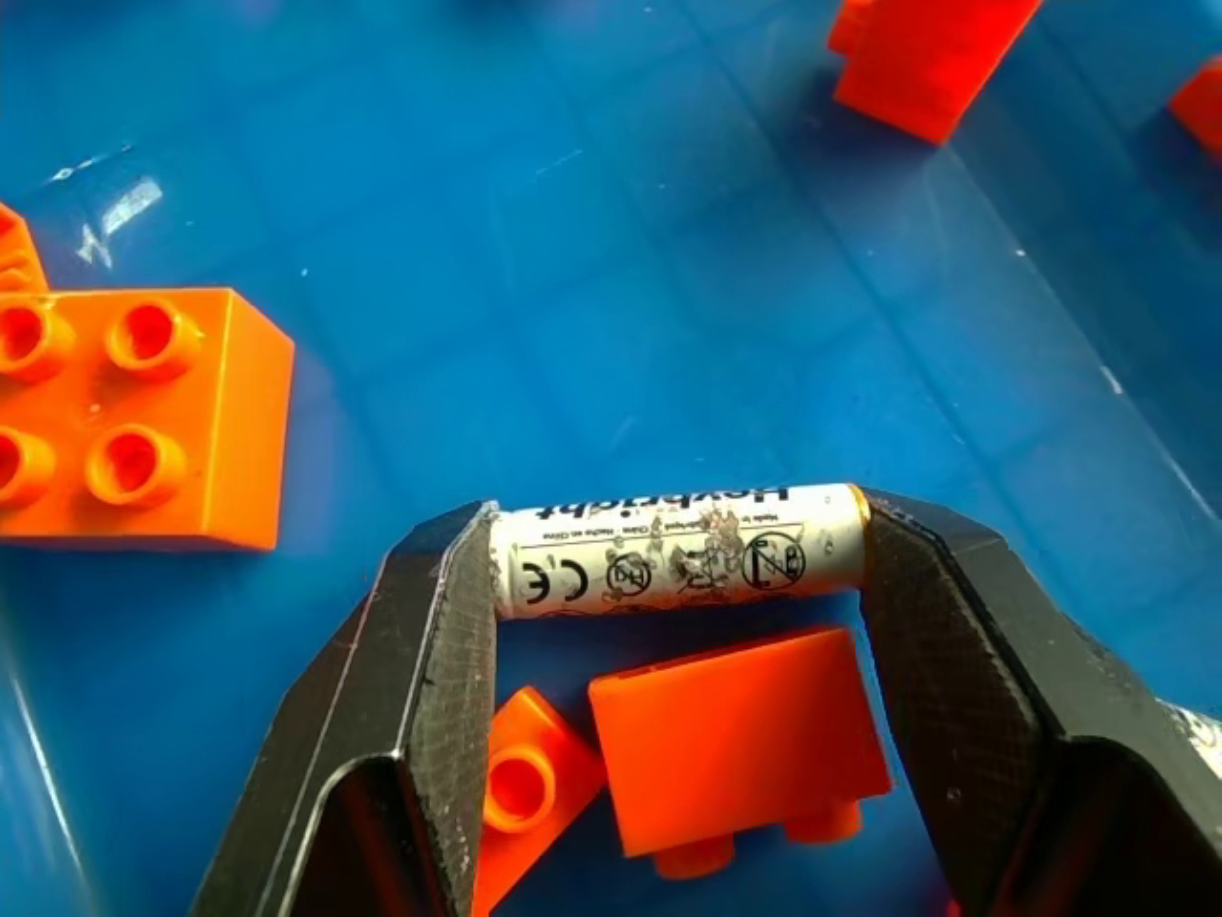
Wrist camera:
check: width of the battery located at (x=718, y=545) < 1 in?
Yes
